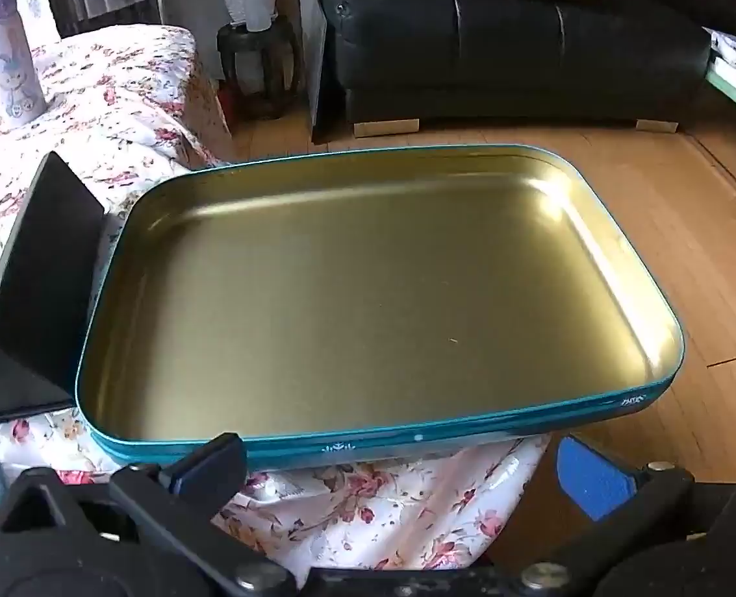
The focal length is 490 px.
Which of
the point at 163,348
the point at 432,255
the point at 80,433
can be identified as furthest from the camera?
the point at 432,255

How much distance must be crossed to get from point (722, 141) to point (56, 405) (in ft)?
5.17

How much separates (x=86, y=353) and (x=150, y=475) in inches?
5.20

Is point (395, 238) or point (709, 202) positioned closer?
point (395, 238)

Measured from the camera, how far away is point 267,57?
1.08 m

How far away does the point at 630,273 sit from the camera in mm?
247

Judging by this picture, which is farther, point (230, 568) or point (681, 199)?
point (681, 199)

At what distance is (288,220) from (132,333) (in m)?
0.12

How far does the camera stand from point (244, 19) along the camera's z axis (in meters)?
0.97

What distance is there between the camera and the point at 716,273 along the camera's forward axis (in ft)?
2.48

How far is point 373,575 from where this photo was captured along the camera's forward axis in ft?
0.20

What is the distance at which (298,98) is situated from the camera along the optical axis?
3.927 ft

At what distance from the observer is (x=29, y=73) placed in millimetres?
427

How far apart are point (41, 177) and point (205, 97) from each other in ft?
1.23

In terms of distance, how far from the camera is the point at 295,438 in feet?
0.56

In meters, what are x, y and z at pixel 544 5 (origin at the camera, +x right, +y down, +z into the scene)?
(0.355, -0.624, 0.837)

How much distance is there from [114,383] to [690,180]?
1211 millimetres

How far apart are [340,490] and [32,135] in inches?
19.29

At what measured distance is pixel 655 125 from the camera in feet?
3.59

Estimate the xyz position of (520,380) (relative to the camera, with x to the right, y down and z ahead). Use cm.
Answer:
(7.5, 4.0, 22.8)

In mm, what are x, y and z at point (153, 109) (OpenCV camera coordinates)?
(-214, -187, 422)

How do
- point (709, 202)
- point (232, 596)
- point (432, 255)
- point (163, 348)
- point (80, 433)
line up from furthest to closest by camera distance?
point (709, 202)
point (432, 255)
point (163, 348)
point (80, 433)
point (232, 596)

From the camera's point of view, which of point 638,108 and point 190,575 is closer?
point 190,575
